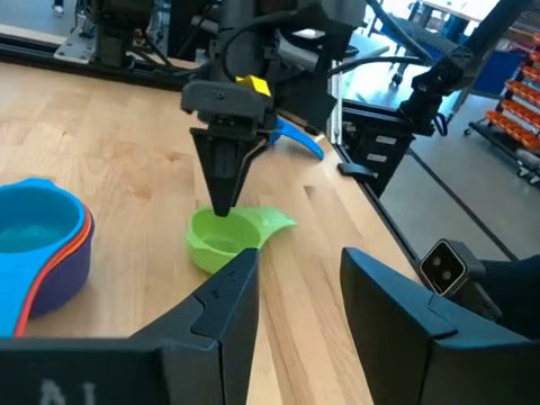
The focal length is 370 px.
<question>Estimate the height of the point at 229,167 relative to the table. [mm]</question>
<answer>Its height is 82 mm.</answer>
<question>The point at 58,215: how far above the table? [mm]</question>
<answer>It's 48 mm up.</answer>
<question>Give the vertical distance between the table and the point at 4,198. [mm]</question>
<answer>Its height is 61 mm.</answer>
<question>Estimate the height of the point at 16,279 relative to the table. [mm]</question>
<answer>Its height is 62 mm.</answer>
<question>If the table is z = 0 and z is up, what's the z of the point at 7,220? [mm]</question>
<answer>Its height is 45 mm.</answer>
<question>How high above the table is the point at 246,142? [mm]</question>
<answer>It's 108 mm up.</answer>
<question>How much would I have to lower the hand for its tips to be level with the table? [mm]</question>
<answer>I'd estimate 167 mm.</answer>
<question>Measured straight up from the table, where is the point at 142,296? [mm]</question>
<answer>It's 0 mm up.</answer>
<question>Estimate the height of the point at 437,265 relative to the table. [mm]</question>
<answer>Its height is 22 mm.</answer>
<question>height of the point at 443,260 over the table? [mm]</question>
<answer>Its height is 30 mm.</answer>
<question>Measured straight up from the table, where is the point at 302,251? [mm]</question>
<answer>Its height is 0 mm.</answer>
